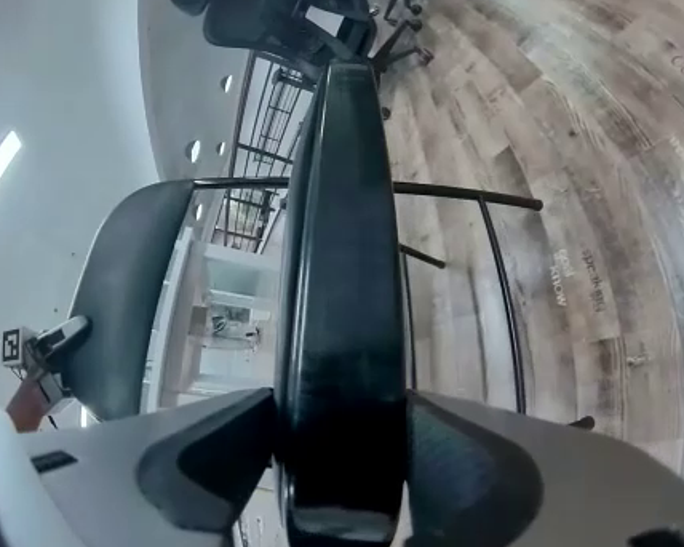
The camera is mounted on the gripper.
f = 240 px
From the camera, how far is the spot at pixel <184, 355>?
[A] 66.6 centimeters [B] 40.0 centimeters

A

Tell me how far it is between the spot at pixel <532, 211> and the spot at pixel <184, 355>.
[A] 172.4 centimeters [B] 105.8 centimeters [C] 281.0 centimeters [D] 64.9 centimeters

B

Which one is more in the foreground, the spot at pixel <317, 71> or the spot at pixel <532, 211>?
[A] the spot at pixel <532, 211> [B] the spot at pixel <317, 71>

A

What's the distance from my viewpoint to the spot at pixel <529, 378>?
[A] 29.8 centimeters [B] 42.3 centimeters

B

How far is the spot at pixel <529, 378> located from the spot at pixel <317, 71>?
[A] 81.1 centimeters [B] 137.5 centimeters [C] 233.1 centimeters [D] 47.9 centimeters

B

